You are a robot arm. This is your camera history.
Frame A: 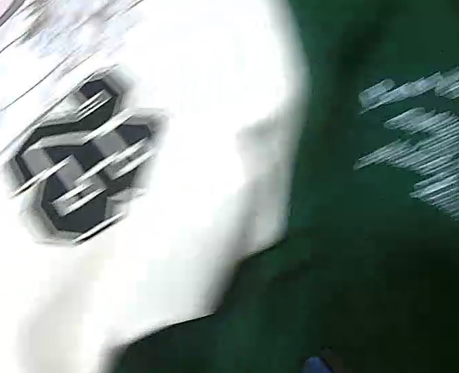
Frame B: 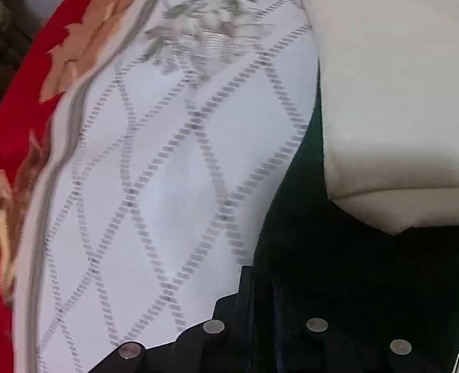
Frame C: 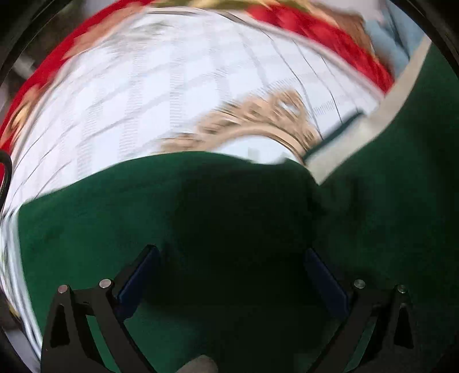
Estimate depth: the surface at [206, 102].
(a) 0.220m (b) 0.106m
(a) 0.220m
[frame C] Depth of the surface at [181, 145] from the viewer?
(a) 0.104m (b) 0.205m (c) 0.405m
(b) 0.205m
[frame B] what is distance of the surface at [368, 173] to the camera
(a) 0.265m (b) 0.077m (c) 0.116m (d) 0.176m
(c) 0.116m
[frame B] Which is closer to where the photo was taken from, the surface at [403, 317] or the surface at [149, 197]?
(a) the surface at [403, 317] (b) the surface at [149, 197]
(a) the surface at [403, 317]
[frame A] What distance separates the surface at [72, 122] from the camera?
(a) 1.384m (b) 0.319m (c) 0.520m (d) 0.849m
(b) 0.319m
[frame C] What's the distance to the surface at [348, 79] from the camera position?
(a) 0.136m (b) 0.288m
(b) 0.288m
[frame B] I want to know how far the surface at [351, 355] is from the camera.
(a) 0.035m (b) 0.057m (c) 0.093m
(b) 0.057m
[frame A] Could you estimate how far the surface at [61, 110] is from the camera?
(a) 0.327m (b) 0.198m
(a) 0.327m
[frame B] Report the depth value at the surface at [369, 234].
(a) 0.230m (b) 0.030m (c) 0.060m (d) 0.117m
(d) 0.117m
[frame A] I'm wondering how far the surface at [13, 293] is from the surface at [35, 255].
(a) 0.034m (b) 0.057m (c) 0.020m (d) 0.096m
(a) 0.034m
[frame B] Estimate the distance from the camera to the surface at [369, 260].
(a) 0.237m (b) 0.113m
(b) 0.113m
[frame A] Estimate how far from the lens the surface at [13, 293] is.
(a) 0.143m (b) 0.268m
(b) 0.268m
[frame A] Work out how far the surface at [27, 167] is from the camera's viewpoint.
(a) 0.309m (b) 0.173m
(a) 0.309m
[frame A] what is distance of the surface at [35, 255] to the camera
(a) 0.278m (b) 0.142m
(a) 0.278m
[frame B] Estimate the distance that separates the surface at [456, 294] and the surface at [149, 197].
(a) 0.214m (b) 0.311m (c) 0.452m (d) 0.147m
(a) 0.214m
